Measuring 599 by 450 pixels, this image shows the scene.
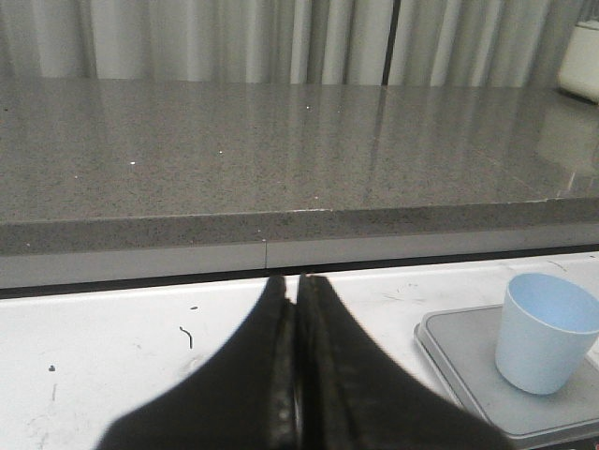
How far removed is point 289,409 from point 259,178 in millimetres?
558

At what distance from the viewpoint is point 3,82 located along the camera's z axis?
0.98 metres

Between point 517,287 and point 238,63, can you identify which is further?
point 238,63

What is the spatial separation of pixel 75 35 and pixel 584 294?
3.504 feet

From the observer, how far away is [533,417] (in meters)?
0.38

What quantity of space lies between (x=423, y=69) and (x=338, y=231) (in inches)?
30.97

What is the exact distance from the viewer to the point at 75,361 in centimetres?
44.7

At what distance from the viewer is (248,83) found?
3.599 ft

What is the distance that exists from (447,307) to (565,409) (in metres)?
0.18

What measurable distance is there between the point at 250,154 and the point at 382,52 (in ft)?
1.99

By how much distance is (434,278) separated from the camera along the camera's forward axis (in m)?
0.60

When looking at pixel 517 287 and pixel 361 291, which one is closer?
pixel 517 287

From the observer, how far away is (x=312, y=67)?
1.15 m

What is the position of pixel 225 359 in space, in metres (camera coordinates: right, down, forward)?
(-0.013, 0.027, 0.079)

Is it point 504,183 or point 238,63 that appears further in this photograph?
point 238,63

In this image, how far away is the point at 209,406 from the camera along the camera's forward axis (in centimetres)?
6.3

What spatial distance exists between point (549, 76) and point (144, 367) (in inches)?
49.91

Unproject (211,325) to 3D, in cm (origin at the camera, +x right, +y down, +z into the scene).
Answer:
(-9.8, 13.3, 50.3)

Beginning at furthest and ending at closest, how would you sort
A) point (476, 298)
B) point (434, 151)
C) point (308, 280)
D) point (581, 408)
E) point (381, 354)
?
1. point (434, 151)
2. point (476, 298)
3. point (581, 408)
4. point (308, 280)
5. point (381, 354)

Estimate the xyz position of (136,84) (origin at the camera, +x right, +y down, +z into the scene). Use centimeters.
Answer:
(-36.4, -26.4, 102.3)

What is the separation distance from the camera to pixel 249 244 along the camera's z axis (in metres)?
0.56

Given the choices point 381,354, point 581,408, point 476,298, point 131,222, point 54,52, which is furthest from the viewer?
point 54,52

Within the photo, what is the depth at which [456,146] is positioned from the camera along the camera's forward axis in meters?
0.78
